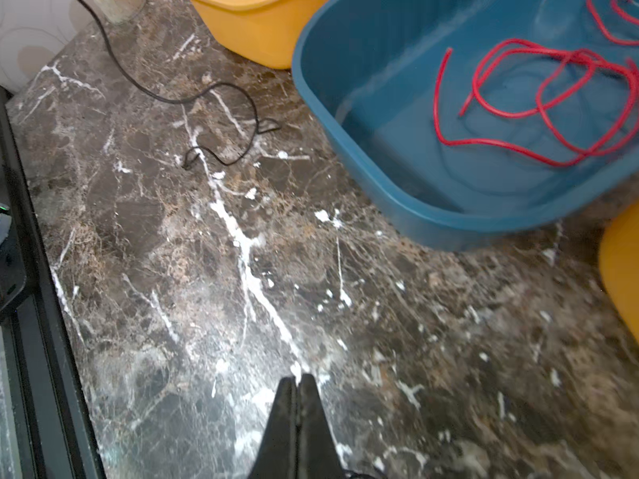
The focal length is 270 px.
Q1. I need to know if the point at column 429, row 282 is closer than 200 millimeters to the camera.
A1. yes

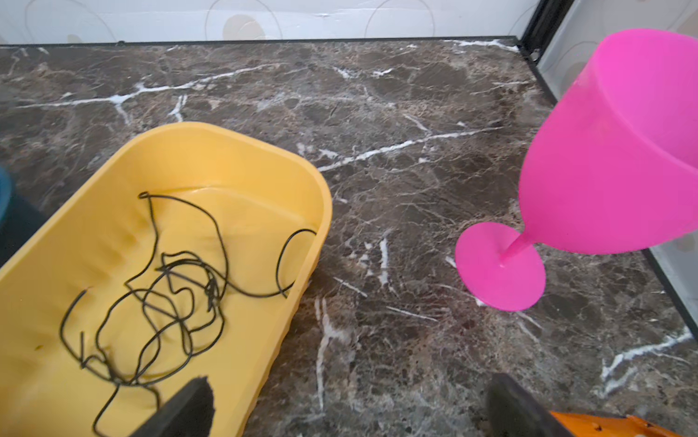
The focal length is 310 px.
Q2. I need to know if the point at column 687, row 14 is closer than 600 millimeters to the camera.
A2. yes

